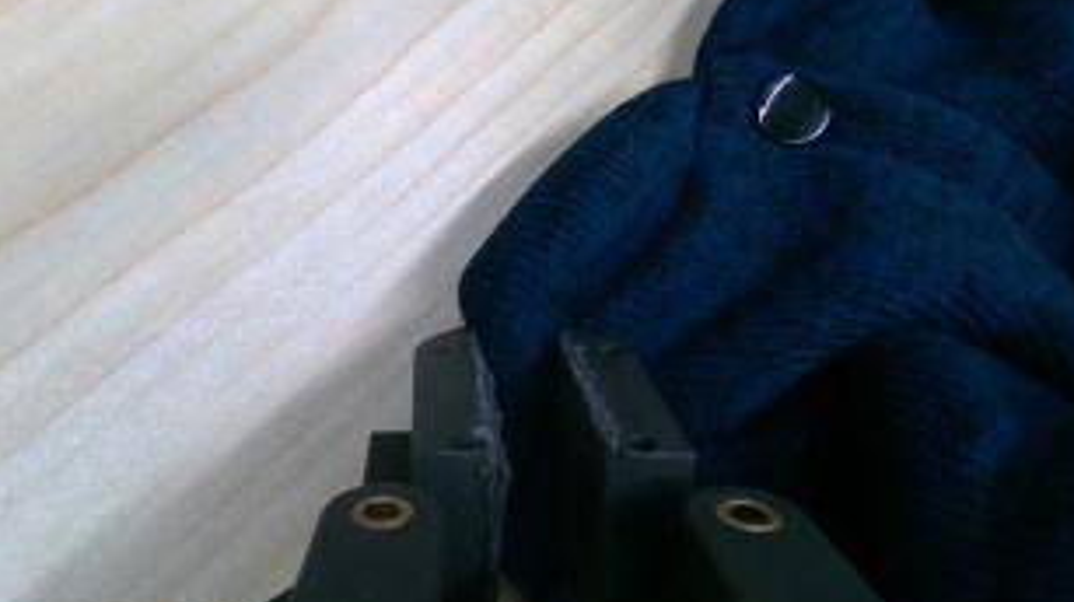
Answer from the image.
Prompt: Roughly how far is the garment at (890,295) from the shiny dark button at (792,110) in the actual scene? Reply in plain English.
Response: Roughly 34 millimetres.

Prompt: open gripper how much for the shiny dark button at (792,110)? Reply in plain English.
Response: roughly 10 millimetres

